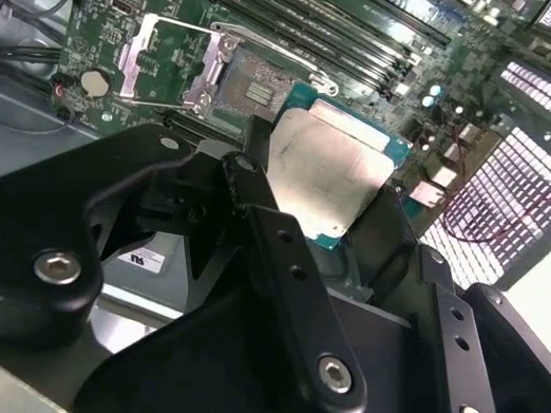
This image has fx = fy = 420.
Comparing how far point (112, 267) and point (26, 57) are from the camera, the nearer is point (112, 267).
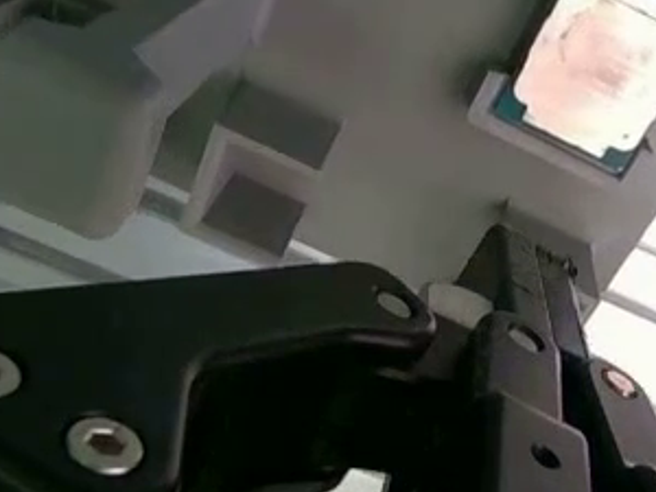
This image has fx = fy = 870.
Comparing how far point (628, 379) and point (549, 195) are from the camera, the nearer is point (628, 379).
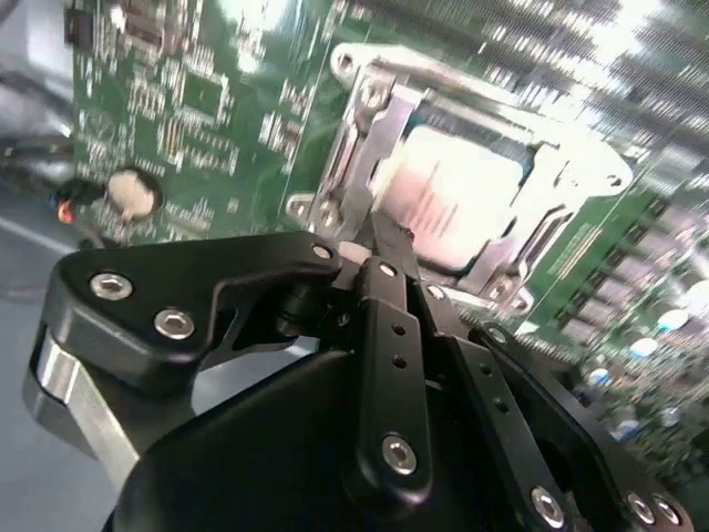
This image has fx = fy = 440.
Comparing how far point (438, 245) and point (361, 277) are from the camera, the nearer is point (361, 277).
